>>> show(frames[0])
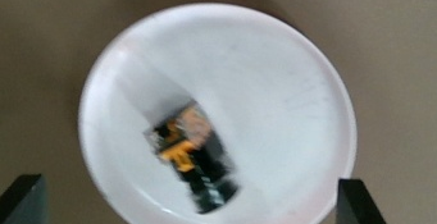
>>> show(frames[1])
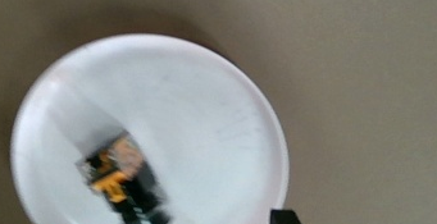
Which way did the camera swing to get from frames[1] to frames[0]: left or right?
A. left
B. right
A
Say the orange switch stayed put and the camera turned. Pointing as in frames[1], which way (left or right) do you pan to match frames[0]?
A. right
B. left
B
